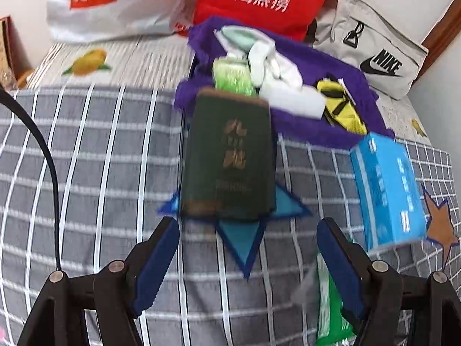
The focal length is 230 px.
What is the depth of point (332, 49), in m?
0.42
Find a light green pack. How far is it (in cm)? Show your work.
Location: (231, 74)
Edges: (212, 73), (251, 78)
Size in the image = sqrt((251 - 212)^2 + (78 - 73)^2) = 39 px
Actual size: about 5.1 cm
Depth = focal length * actual size / size in the image = 230 * 5.1 / 39 = 30.1 cm
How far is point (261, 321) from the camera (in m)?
0.18
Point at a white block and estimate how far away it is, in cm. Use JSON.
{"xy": [292, 100], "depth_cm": 27.3}
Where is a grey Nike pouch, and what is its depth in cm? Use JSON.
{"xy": [374, 49], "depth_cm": 39.3}
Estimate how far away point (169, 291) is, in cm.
17.0
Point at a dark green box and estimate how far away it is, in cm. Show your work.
Location: (230, 160)
Edges: (183, 152), (274, 157)
Size in the image = sqrt((274 - 183)^2 + (157 - 152)^2) = 91 px
Actual size: about 8.0 cm
Depth = focal length * actual size / size in the image = 230 * 8.0 / 91 = 20.2 cm
